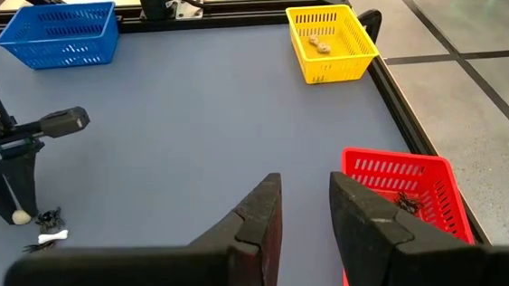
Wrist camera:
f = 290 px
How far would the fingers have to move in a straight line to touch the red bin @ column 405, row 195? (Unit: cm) Distance from the claw tips to the red bin is estimated at 26.8 cm.
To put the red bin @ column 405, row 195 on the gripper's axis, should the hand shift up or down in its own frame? To aim directly at the red bin @ column 405, row 195, the end effector must shift, in its own frame, down.
